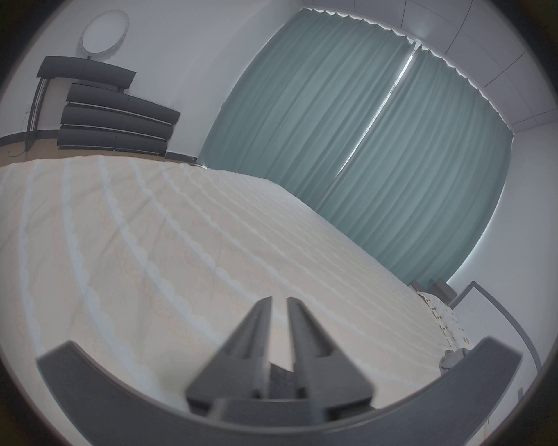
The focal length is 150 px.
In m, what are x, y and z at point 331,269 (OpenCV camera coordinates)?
(0.157, 0.134, 0.417)

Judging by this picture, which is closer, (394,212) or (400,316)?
(400,316)

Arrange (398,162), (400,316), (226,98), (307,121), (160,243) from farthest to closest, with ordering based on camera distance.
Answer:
(226,98) → (307,121) → (398,162) → (400,316) → (160,243)

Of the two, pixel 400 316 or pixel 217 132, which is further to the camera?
pixel 217 132

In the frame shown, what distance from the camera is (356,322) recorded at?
0.262m

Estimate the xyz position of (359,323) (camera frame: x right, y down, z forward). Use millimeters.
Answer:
(175, 216, 262)

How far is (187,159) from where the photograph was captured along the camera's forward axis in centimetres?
173.5

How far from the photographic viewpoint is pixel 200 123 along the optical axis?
152.5 cm

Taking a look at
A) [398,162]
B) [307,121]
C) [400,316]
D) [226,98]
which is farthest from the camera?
[226,98]

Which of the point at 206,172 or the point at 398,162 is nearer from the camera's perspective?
the point at 206,172

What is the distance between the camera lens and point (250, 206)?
1.536 feet

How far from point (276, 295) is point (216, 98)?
2138mm

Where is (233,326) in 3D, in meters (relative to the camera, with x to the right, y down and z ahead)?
(-0.050, 0.116, 0.146)

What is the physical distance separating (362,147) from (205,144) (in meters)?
1.861

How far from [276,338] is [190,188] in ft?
1.195

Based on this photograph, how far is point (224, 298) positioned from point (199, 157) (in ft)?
7.198

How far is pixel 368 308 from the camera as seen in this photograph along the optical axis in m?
0.334

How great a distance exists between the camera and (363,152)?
1159mm

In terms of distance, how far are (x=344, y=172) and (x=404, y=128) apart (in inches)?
28.84

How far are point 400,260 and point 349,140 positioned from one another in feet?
4.086

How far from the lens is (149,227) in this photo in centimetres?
18.2

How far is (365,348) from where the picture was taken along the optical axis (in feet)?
0.671

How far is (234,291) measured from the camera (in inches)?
7.41
